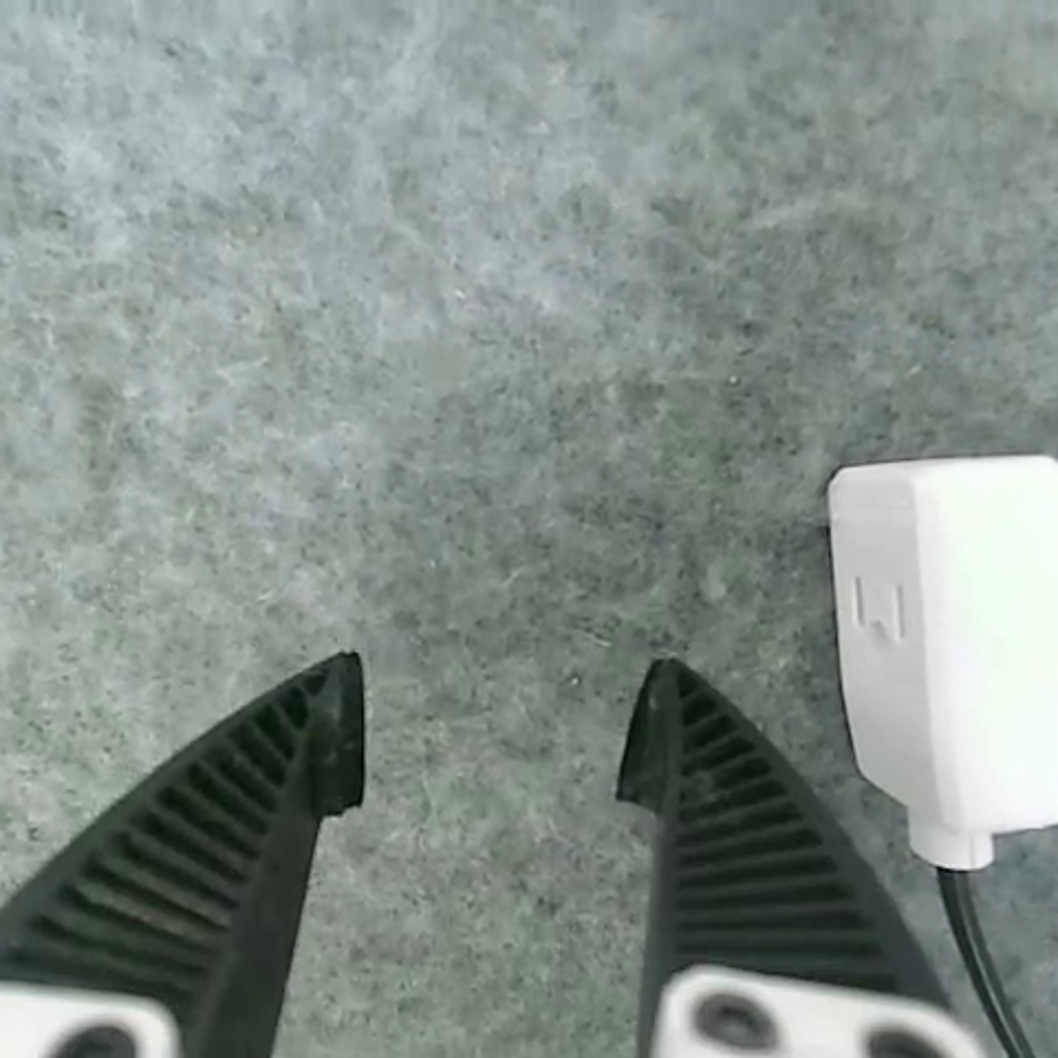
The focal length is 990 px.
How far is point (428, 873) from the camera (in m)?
0.157
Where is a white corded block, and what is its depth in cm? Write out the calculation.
Pixel: (953, 651)
Endpoints: (978, 459), (978, 869)
Apparent span = 869 - 459 = 410 px
Real span ≈ 5.7 cm
Distance = focal length * real span / apparent span = 990 * 5.7 / 410 = 13.8 cm
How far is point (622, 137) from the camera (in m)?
0.155
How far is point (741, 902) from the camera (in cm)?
8.8
